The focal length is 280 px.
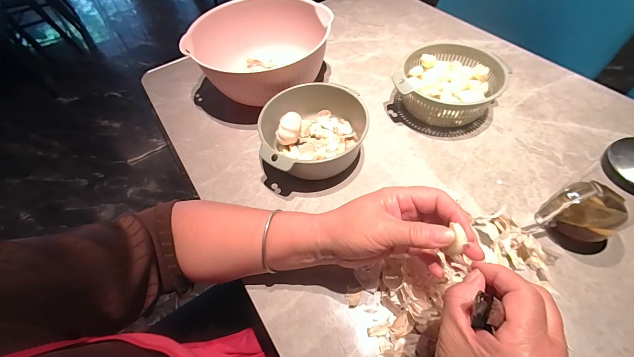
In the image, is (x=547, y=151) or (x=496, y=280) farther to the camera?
(x=547, y=151)

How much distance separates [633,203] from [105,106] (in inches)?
87.99

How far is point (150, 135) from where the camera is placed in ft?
5.063

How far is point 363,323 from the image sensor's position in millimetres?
320

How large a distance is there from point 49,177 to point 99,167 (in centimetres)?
24.6

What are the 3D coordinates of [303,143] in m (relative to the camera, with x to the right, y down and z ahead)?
(-0.023, -0.060, 0.478)

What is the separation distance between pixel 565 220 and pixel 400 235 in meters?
0.249

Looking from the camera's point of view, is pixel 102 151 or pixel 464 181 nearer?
pixel 464 181

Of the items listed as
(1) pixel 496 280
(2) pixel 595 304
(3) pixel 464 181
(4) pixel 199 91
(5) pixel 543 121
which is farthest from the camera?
(4) pixel 199 91

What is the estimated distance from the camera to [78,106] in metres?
1.663

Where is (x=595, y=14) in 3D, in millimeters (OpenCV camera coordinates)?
(561, -331, 560)

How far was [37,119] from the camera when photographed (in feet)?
5.294

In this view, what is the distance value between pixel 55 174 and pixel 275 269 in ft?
5.435

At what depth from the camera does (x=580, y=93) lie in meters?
0.492

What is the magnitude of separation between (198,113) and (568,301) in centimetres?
62.4

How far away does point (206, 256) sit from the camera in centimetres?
31.5

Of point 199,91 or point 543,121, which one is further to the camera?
point 199,91

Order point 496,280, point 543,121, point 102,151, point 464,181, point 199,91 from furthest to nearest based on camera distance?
point 102,151 → point 199,91 → point 543,121 → point 464,181 → point 496,280

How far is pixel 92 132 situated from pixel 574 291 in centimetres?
203.1

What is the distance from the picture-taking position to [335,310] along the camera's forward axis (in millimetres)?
330

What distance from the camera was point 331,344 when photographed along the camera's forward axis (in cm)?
31.2

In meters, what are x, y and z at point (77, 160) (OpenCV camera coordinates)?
(-1.233, -0.092, 1.427)

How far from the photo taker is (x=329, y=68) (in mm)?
593
